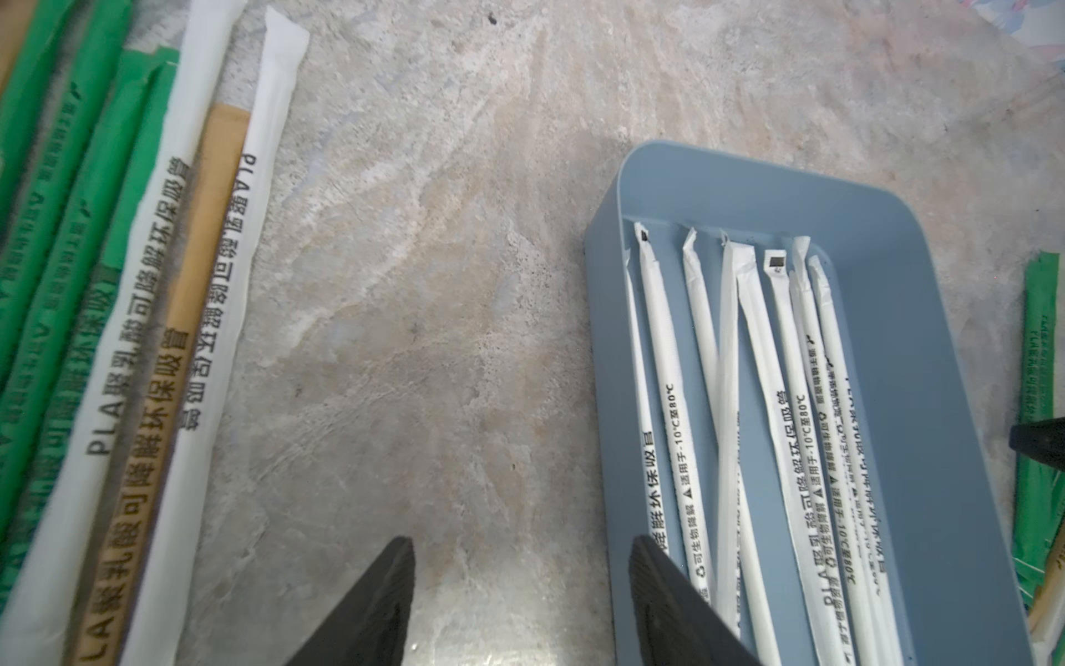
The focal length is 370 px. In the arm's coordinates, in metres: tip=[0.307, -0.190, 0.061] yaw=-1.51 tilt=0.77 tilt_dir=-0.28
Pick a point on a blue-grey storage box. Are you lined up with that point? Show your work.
Blue-grey storage box: at (678, 186)
Where the gripper would land if lowered vertically: (487, 515)
Error right in the image ≈ 0.079 m
Error up in the image ≈ 0.127 m
Image right, in the arm's axes = (cos(yaw), sin(yaw)) = (cos(-1.51), sin(-1.51)) = (0.061, -0.998)
Image up, in the arm's axes = (-sin(yaw), cos(yaw)) = (0.998, 0.061)
Move = error right × image right + error up × image up = 0.079 × (0.061, -0.998) + 0.127 × (0.998, 0.061) = (0.132, -0.071) m
Goal = tip + move = (0.307, -0.190) + (0.132, -0.071) = (0.439, -0.261) m
Length of the move = √(0.132² + (-0.071)²) = 0.150 m
Lined up (within 0.02 m)? 0.150 ≥ 0.02, so no
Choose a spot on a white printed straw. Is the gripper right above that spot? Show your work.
White printed straw: at (663, 341)
Where the gripper would land if lowered vertically: (487, 515)
Error right in the image ≈ 0.075 m
Error up in the image ≈ 0.064 m
Image right, in the arm's axes = (cos(yaw), sin(yaw)) = (cos(-1.51), sin(-1.51)) = (0.061, -0.998)
Image up, in the arm's axes = (-sin(yaw), cos(yaw)) = (0.998, 0.061)
Move = error right × image right + error up × image up = 0.075 × (0.061, -0.998) + 0.064 × (0.998, 0.061) = (0.068, -0.071) m
Goal = tip + move = (0.307, -0.190) + (0.068, -0.071) = (0.375, -0.261) m
Length of the move = √(0.068² + (-0.071)²) = 0.098 m
Lined up (within 0.02 m)? 0.098 ≥ 0.02, so no
